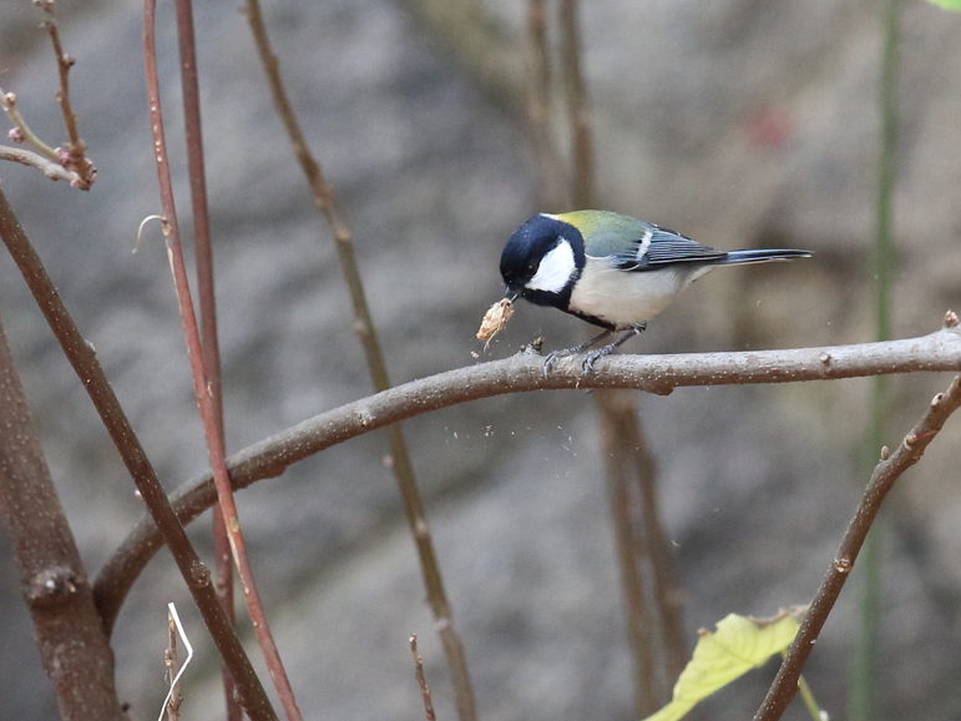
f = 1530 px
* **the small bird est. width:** 0.059 m
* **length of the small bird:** 0.128 m
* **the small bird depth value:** 0.643 m
